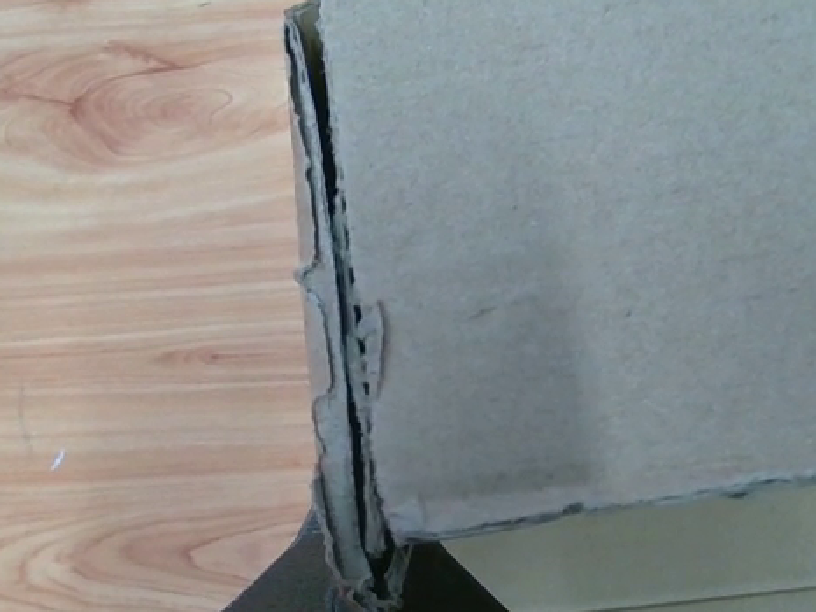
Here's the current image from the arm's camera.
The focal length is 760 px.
<question>Does the end effector need a leftward or rightward shift to align with the brown cardboard box seen at x=706, y=225?</question>
<answer>Right</answer>
